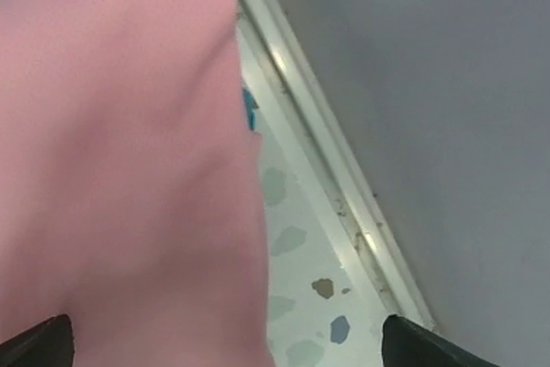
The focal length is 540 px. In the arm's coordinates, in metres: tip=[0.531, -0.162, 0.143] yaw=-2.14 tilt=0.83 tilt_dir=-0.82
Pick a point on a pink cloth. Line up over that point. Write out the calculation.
Pink cloth: pixel (27, 154)
Going straight down, the gripper lands at: (193, 303)
Offset right in the picture ≈ -0.055 m
Offset up in the picture ≈ 0.051 m
Picture right, in the arm's axes = (cos(yaw), sin(yaw)) = (cos(-2.14), sin(-2.14)) = (-0.539, -0.842)
Picture up, in the arm's axes = (-sin(yaw), cos(yaw)) = (0.842, -0.539)
Move = offset right * picture right + offset up * picture up = -0.055 * (-0.539, -0.842) + 0.051 * (0.842, -0.539) = (0.073, 0.019) m
Target = tip + move = (0.531, -0.162) + (0.073, 0.019) = (0.604, -0.143) m
Length of the move = sqrt(0.073^2 + 0.019^2) = 0.075 m
Lined up already (within 0.02 m)? 0.075 >= 0.02, so no
